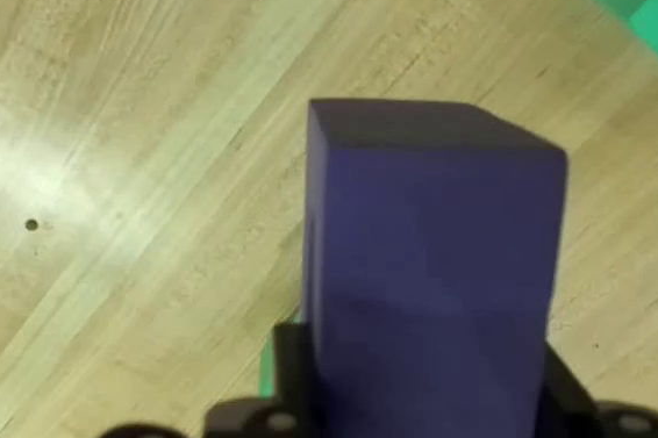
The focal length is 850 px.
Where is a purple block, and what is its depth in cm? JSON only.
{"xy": [434, 180], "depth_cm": 13.1}
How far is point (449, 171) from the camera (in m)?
0.131
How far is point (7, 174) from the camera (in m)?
0.413
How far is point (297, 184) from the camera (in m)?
0.417
